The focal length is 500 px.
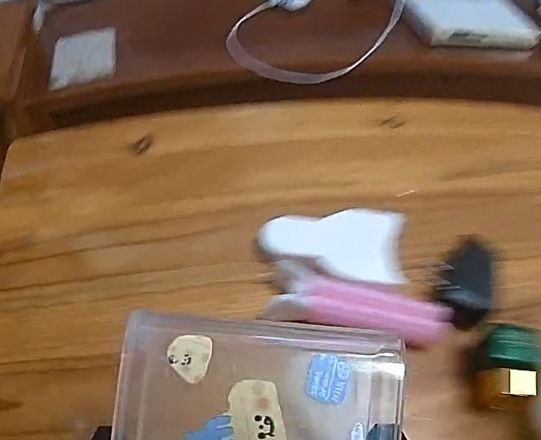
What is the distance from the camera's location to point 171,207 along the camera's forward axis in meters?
0.34

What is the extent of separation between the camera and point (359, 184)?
0.36 metres

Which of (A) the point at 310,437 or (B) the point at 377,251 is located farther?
(B) the point at 377,251

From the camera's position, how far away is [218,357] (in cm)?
9.0

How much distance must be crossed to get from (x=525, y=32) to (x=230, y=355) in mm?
1244

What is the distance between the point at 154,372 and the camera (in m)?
0.09

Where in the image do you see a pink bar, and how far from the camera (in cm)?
(371, 310), 27.4 cm

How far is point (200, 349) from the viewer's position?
0.09 meters

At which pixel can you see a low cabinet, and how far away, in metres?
(323,60), 0.939 metres

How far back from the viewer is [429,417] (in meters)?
0.26

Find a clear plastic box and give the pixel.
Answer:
[255,415]

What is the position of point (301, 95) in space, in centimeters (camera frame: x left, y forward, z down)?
(-6.3, 98.6, -25.5)

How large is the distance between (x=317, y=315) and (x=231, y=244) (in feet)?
0.26

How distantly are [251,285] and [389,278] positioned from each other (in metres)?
0.08

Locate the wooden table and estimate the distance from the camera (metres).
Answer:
[161, 189], 0.344 metres

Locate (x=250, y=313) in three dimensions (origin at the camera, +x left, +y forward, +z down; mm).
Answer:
(12, 291, 55)

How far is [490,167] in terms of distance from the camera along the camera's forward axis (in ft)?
1.27

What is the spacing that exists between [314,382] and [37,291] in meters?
0.25

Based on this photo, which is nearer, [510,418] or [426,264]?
[510,418]

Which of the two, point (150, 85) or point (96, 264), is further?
point (150, 85)

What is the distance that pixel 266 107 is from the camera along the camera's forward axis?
0.40m

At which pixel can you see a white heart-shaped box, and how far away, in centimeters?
[331,242], 30.1 centimeters
